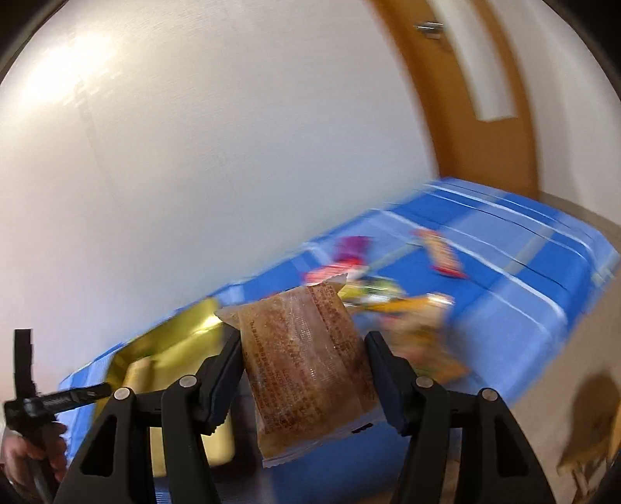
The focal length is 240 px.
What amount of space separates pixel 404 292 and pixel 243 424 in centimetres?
24.4

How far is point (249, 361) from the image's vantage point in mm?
98

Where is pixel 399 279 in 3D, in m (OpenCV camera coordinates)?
(0.129, 0.014, 0.307)

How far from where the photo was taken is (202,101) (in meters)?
0.35

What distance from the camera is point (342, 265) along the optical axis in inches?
14.08

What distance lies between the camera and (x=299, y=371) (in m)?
0.10

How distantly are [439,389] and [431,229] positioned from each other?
36.7 cm

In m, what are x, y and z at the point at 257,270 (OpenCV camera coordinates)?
(-0.098, 0.002, 0.491)

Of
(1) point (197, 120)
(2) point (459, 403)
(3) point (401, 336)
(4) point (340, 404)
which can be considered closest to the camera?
(2) point (459, 403)

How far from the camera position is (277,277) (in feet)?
1.43

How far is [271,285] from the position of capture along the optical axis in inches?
16.57

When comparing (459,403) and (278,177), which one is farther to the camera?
(278,177)

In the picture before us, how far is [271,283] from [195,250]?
0.637 ft

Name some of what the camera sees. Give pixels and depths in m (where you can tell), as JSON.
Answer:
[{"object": "tin box", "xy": [167, 341], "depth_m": 0.364}, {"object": "wooden door", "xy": [477, 89]}, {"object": "red-orange bar", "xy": [443, 254], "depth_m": 0.273}, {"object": "clear-wrapped brown pastry pack", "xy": [306, 365]}]

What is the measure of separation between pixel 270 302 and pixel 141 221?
454 millimetres

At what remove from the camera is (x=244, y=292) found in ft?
1.44

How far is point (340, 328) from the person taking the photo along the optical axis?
10.8 centimetres

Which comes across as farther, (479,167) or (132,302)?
(479,167)
